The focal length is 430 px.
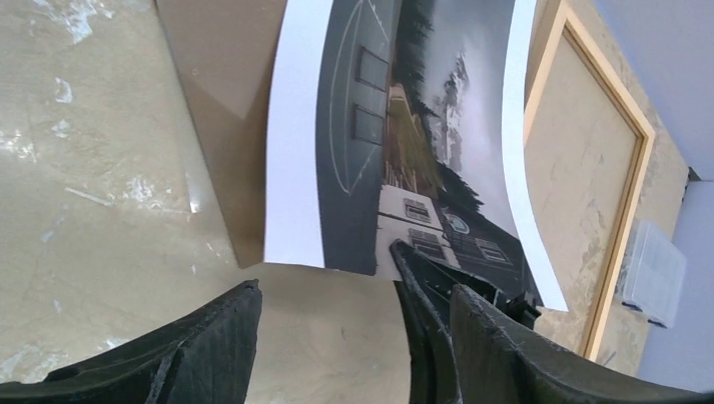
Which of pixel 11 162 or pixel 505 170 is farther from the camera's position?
pixel 505 170

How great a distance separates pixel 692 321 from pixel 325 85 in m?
0.86

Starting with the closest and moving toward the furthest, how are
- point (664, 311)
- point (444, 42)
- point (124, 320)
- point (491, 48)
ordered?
1. point (124, 320)
2. point (444, 42)
3. point (491, 48)
4. point (664, 311)

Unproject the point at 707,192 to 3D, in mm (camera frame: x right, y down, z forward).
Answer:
(752, -21, 877)

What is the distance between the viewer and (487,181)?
44.2cm

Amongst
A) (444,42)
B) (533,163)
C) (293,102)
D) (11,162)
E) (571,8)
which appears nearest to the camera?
(11,162)

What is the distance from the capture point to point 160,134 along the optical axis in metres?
0.30

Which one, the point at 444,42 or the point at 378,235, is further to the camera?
the point at 444,42

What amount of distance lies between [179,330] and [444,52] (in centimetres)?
39.6

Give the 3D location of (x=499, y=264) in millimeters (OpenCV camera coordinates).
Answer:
(119, 52, 350)

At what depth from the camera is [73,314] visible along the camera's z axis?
275 millimetres

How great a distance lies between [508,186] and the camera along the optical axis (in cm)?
46.4

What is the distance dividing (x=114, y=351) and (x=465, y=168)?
37.7 cm

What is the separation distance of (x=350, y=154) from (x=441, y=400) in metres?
0.20

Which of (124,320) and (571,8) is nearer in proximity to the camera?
(124,320)

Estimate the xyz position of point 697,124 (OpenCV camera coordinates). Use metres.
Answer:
(0.618, -0.141, 0.747)

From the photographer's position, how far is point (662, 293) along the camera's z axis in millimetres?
697

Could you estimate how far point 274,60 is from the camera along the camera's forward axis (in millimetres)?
340

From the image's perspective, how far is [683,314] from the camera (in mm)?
800

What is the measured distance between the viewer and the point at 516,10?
486 millimetres

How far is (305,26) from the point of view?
35.1 centimetres

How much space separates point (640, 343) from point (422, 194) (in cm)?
65.9

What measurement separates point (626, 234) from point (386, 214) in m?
0.52
